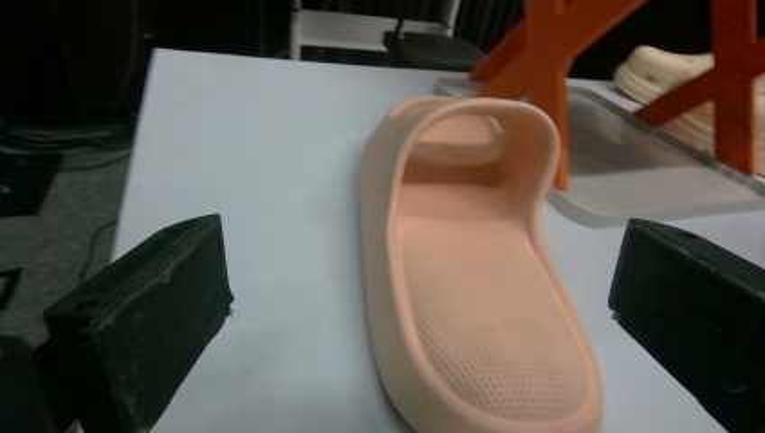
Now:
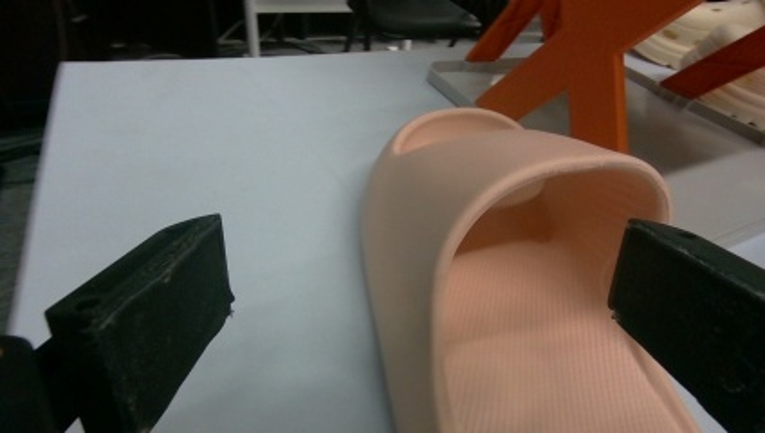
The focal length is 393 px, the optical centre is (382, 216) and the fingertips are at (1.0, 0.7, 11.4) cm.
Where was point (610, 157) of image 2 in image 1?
[516, 103]
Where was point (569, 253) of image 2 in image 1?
[509, 193]
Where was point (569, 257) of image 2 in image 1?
[506, 194]
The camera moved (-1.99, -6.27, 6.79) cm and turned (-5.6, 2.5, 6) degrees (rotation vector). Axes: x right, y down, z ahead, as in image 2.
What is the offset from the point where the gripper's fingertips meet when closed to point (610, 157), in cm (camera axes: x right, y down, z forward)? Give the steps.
In image 1: (516, 103)
Lens distortion: small
With the camera's turn undone = (516, 103) rotated by (5.6, -2.5, -6) degrees = (487, 49)
Disparity in x = 487 - 610 = -123 px
Pixels from centre = 487 - 382 = 105 px
Depth = (focal length · move right - pixels from centre · move ahead) / disparity = (393 · (-1.99) - 105 · 6.79) / (-123) = (-782.07 - 712.95) / (-123) = -1495.02 / (-123) = 12.2 cm
Right of the camera = (x - centre x) · depth / focal length = (610 - 382) · 12.2 / 393 = 7.1 cm
Down from the camera = (y - centre y) · depth / focal length = (157 - 216) · 12.2 / 393 = -1.8 cm
From the fingertips = (right, down, depth) - fingertips = (7.1, -1.8, 12.2) - (1.0, 0.7, 11.4) = (6.1, -2.5, 0.8) cm
If I closed now, would that point be between the fingertips? no
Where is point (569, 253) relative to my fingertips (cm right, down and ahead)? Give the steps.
In image 1: (509, 193)
Lens distortion: small
With the camera's turn undone = (509, 193) rotated by (5.6, -2.5, -6) degrees = (487, 142)
Disparity in y = 142 - 253 = -111 px
Pixels from centre = 142 - 216 = -74 px
Depth = (focal length · move down - pixels from centre · move ahead) / disparity = (393 · (-6.27) - (-74) · 6.79) / (-111) = (-2464.11 - (-502.46)) / (-111) = -1961.65 / (-111) = 17.7 cm
Right of the camera = (x - centre x) · depth / focal length = (569 - 382) · 17.7 / 393 = 8.4 cm
Down from the camera = (y - centre y) · depth / focal length = (253 - 216) · 17.7 / 393 = 1.7 cm
From the fingertips = (right, down, depth) - fingertips = (8.4, 1.7, 17.7) - (1.0, 0.7, 11.4) = (7.4, 1.0, 6.3) cm
If I closed now, would that point be between the fingertips? no
